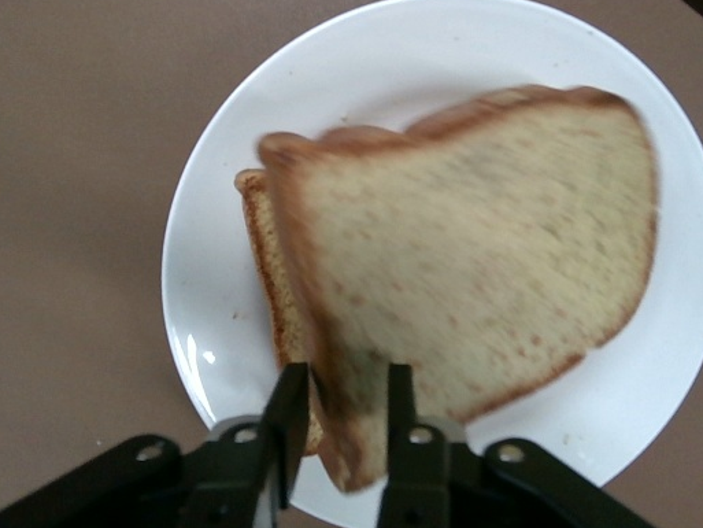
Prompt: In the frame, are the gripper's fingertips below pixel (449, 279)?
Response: Yes.

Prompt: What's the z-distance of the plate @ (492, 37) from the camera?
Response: 7.9 in.

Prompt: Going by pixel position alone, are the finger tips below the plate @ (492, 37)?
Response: Yes.

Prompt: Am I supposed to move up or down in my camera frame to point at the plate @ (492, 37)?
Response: Up.

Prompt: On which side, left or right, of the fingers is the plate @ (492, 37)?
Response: Right.

